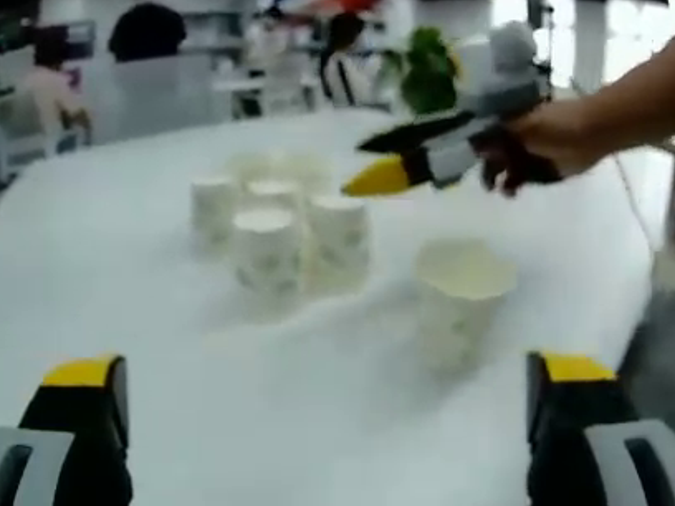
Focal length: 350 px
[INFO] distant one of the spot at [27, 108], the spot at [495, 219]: the spot at [27, 108]
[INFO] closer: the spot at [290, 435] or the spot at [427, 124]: the spot at [290, 435]
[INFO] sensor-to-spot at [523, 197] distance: 55.6 centimetres
